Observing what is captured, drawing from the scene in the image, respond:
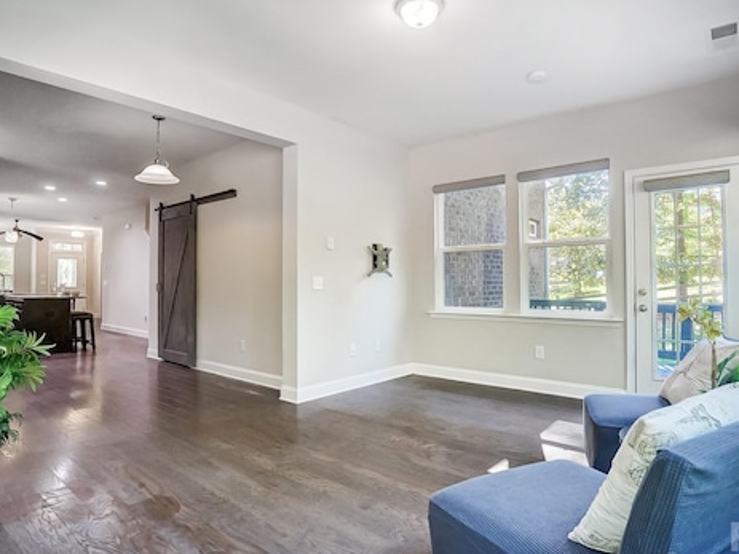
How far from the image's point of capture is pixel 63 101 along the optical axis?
4222mm

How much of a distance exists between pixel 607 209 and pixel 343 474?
3.33m

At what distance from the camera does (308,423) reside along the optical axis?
3707 millimetres

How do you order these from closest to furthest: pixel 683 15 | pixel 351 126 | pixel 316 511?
pixel 316 511 < pixel 683 15 < pixel 351 126

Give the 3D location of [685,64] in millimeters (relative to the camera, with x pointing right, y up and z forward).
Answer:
(2349, 1575, 3417)

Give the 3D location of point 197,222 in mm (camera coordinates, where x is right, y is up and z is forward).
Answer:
(-2214, 701, 6156)

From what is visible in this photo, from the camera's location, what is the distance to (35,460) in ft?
9.81

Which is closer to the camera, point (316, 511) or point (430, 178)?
point (316, 511)

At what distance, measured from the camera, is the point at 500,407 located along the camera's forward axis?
13.3 ft

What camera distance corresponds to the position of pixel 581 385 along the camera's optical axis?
14.2 feet

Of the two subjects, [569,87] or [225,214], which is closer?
[569,87]

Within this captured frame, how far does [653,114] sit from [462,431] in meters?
3.16

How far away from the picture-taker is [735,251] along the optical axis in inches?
142

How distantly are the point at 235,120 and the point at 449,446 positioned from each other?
297 centimetres

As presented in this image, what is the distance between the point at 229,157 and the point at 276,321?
2.10m

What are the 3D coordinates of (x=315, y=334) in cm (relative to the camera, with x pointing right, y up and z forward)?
(-52, -55, 456)

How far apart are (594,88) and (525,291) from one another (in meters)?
1.96

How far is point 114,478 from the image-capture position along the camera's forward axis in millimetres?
2706

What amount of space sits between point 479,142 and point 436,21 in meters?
2.36

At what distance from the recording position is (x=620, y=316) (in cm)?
413

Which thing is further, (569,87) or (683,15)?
(569,87)

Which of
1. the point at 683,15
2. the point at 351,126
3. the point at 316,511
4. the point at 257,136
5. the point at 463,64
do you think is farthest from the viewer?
the point at 351,126

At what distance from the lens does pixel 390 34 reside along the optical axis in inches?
118
